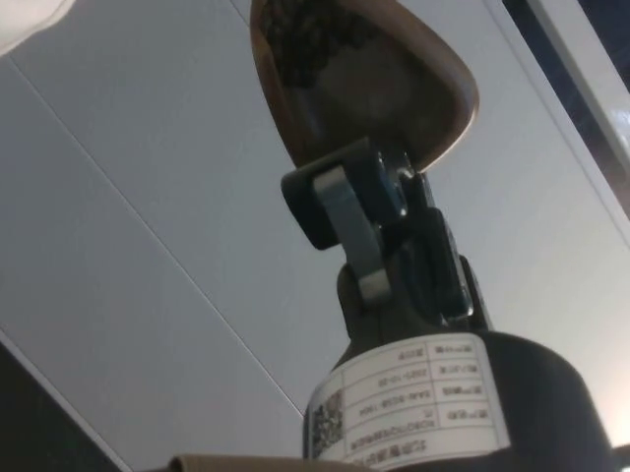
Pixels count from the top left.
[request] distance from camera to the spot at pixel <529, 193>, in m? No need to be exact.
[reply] 1.20 m.
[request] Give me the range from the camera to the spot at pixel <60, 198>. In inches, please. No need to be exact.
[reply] 47 in.
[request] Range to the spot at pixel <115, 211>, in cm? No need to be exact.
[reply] 120 cm.
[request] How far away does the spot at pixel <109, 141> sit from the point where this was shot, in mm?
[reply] 1156 mm.
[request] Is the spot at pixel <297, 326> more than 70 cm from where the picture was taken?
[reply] Yes.
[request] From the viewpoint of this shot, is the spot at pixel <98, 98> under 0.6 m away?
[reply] No.
